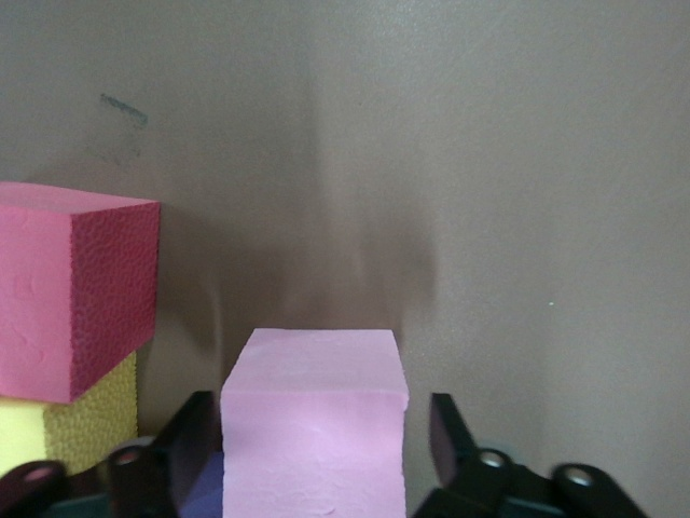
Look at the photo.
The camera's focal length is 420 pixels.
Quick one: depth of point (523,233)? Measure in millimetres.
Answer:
179 millimetres
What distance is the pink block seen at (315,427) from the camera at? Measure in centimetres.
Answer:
13 centimetres
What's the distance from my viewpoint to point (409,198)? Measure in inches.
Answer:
7 inches
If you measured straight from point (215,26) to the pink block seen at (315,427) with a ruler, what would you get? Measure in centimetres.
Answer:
15 centimetres
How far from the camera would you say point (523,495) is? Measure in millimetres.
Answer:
101 millimetres
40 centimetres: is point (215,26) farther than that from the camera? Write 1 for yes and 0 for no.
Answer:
0
